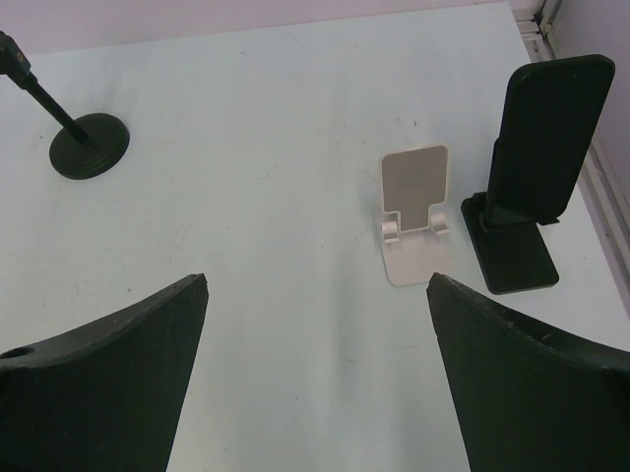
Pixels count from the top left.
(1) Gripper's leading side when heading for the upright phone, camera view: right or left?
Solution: Right
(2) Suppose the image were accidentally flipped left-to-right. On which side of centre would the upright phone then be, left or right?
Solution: Left
